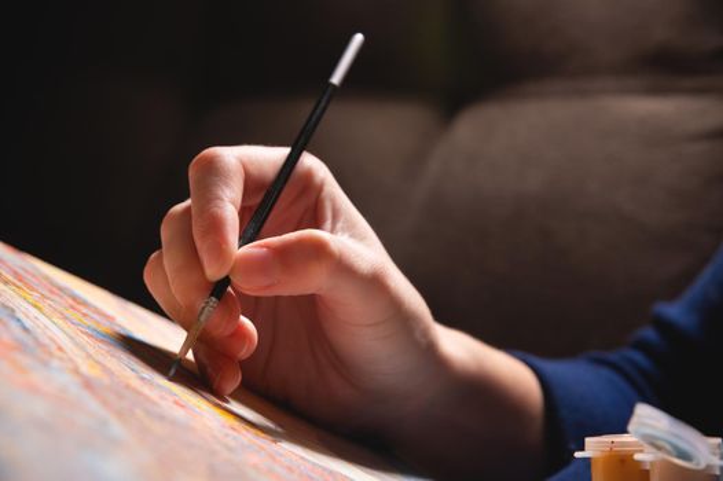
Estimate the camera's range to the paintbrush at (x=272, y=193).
610 mm
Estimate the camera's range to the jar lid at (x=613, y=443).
502 mm
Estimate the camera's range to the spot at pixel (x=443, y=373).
695 mm
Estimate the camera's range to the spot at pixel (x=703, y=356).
850 mm
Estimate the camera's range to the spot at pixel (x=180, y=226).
628 mm
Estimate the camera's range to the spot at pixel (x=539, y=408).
752 mm
